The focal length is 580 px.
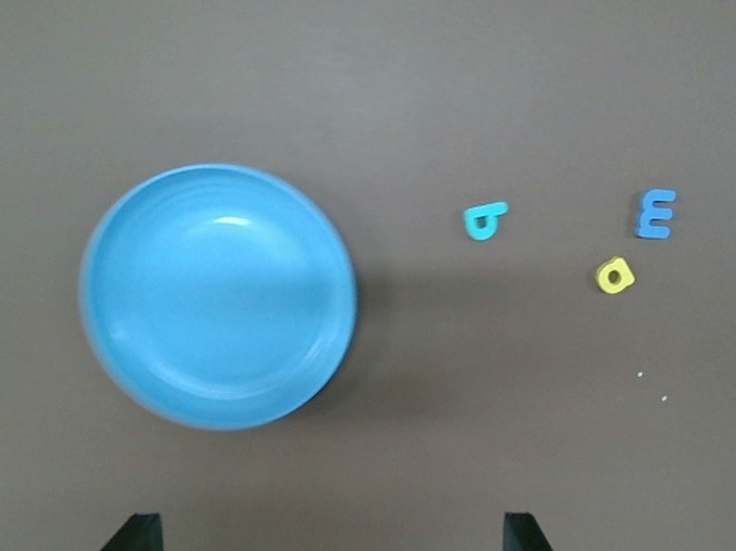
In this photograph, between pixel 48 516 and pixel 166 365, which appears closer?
pixel 166 365

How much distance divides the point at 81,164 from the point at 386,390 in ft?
0.94

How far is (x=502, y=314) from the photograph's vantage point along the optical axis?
45.4cm

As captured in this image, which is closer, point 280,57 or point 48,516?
point 280,57

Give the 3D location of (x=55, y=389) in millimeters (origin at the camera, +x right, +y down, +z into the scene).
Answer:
(-250, 91, 456)

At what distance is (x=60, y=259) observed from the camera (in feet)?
1.44

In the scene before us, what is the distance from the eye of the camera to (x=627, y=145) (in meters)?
0.43

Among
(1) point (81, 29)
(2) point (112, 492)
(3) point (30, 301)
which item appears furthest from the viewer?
(2) point (112, 492)

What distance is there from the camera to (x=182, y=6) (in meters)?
0.41

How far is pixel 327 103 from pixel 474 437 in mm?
287

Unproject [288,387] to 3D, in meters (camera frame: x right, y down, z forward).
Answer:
(-0.062, 0.087, 0.443)

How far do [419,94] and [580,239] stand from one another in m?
0.16

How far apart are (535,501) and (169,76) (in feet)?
1.46

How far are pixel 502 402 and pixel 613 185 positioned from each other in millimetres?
190

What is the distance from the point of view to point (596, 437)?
47.3 centimetres

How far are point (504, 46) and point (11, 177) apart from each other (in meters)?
0.37

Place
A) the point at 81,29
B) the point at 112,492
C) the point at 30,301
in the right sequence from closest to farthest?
the point at 81,29 → the point at 30,301 → the point at 112,492

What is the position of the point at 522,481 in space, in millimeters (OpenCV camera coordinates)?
(131, 175, 478)

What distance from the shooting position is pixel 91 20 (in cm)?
41.1

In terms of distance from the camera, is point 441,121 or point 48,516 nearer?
point 441,121

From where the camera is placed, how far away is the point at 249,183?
1.364 feet

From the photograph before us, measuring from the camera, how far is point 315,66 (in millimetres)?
420

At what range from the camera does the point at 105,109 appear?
0.42m
